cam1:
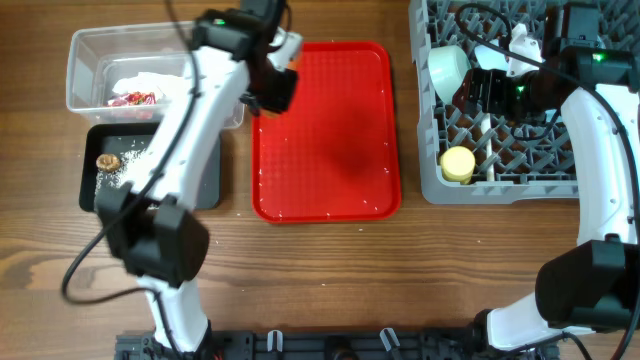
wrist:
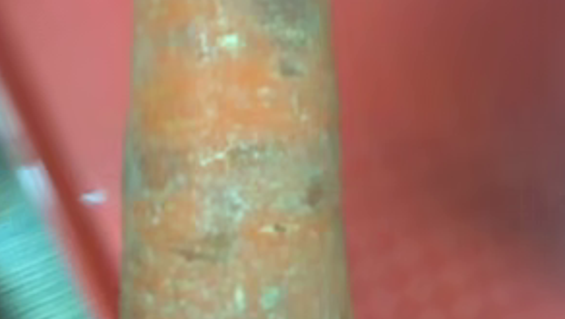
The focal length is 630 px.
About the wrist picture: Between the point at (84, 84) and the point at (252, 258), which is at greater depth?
point at (84, 84)
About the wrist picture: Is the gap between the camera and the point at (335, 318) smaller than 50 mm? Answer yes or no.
no
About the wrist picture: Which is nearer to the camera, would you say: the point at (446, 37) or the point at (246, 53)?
point at (246, 53)
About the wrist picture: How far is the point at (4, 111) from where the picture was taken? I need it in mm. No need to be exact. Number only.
241
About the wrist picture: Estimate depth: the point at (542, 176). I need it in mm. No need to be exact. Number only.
275
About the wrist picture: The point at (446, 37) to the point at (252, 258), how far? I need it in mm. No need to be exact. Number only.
207
